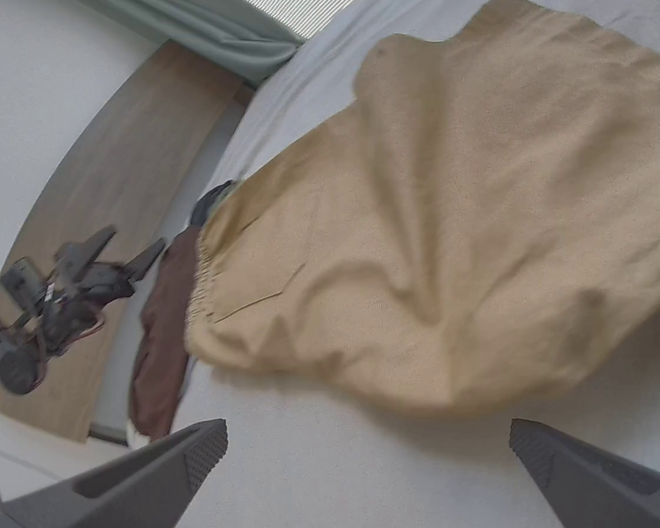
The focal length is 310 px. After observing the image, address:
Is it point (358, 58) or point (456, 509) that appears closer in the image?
point (456, 509)

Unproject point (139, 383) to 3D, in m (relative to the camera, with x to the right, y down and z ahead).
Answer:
(-0.342, 0.206, 0.478)

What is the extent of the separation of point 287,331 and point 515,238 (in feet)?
0.452

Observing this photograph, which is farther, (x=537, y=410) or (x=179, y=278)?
(x=179, y=278)

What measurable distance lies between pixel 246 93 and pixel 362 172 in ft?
4.302

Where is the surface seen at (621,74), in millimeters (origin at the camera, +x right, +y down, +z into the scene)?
(128, -88, 87)

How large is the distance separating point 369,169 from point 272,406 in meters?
0.192

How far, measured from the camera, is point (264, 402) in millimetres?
232

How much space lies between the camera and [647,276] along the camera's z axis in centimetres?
5.5

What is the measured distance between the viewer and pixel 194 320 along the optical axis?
332 mm

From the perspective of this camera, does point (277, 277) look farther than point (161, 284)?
No

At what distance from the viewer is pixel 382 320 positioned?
0.148 meters

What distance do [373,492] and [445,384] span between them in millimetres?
73

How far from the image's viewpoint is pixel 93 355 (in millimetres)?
745

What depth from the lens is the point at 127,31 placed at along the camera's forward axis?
3.248 feet

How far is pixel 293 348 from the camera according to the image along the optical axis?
0.596ft

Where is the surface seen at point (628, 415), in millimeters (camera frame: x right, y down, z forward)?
(93, 48, 62)

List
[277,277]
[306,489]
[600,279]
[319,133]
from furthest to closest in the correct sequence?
[319,133] → [277,277] → [306,489] → [600,279]

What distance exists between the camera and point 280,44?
41.65 inches

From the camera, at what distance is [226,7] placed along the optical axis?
94.5cm

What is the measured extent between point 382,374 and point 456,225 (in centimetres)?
7.8

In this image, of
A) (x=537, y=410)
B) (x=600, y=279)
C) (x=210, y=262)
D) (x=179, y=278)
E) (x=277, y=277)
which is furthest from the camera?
(x=179, y=278)

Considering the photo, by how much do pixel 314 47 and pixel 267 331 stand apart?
3.053 ft
